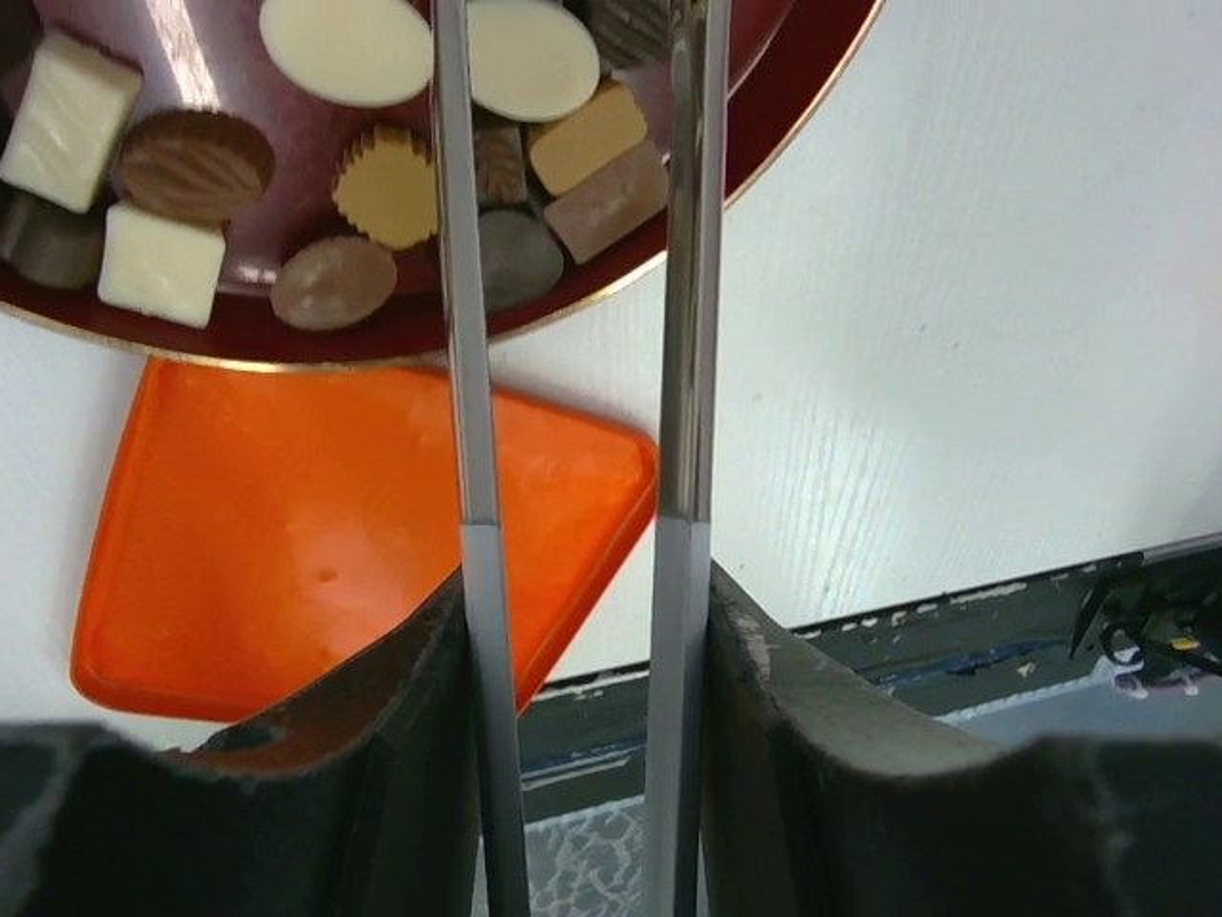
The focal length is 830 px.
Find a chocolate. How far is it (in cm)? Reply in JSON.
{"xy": [337, 277], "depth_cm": 22.7}
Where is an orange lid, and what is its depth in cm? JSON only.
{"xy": [275, 543], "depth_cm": 30.0}
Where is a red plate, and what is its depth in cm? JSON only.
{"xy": [191, 39], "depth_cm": 19.8}
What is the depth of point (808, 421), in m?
0.335
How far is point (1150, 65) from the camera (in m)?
0.274
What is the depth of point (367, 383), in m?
0.267
